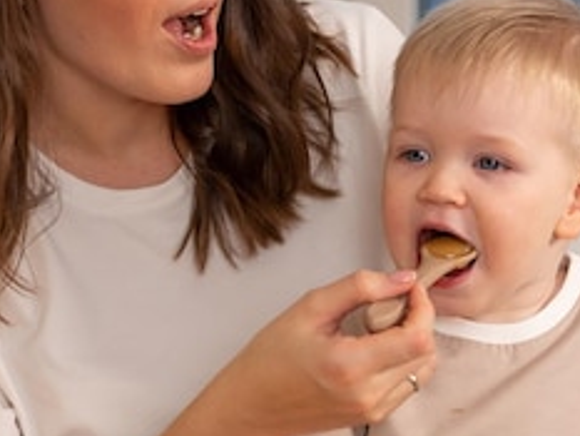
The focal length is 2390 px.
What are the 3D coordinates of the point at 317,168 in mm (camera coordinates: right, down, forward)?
(22, -40, 1927)

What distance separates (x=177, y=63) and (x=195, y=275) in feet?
0.64

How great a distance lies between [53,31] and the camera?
1859mm

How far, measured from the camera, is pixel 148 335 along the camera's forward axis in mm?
1877

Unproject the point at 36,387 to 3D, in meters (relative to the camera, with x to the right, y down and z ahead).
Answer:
(-0.20, 0.13, 1.86)

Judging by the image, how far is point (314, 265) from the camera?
1.91 metres

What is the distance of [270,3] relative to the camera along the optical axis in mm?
1887

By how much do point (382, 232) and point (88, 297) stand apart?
243 mm

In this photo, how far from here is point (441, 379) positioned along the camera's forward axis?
1705 millimetres

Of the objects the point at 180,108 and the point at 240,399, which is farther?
the point at 180,108

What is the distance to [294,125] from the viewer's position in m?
1.89

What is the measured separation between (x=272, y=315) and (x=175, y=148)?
0.52 ft

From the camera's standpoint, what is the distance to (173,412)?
1866 millimetres

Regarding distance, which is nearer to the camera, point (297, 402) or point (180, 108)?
point (297, 402)

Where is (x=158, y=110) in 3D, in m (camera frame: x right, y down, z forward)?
(-0.11, -0.09, 1.93)

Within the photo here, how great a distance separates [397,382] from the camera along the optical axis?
1.61 metres

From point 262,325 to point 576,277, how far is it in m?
0.27

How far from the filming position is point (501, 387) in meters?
1.70

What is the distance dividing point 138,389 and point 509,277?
339 millimetres

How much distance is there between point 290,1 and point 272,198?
16 cm
